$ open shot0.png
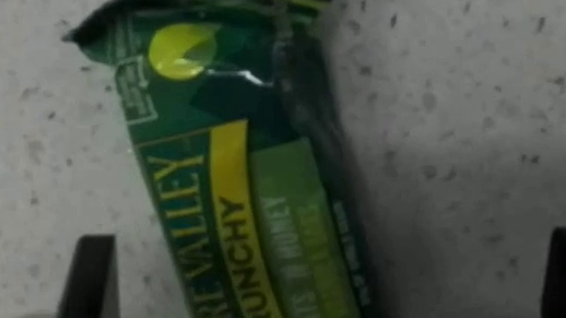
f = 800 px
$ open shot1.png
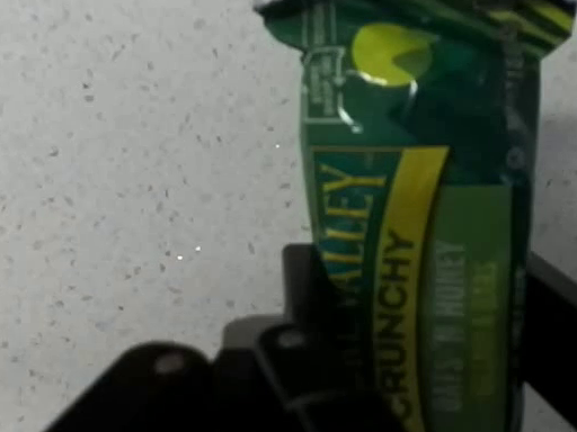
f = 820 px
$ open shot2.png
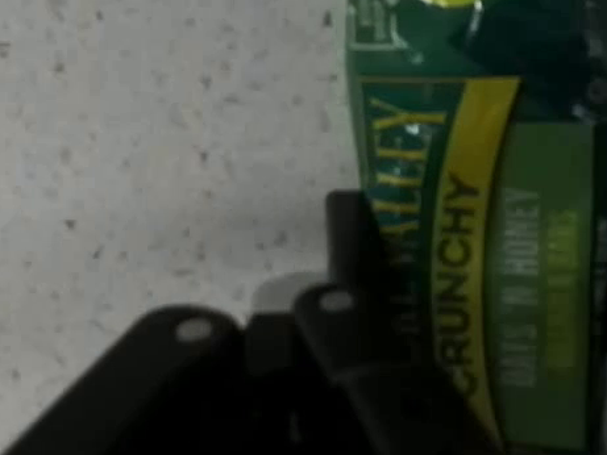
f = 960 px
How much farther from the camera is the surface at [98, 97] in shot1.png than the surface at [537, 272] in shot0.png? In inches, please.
3.7 inches.

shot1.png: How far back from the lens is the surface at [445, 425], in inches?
5.8 inches.

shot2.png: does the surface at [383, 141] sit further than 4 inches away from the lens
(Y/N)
Y.

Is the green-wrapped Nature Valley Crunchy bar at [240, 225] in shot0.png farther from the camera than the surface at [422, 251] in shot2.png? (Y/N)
Y.

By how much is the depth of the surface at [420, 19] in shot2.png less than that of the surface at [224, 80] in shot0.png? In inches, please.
1.0 inches.

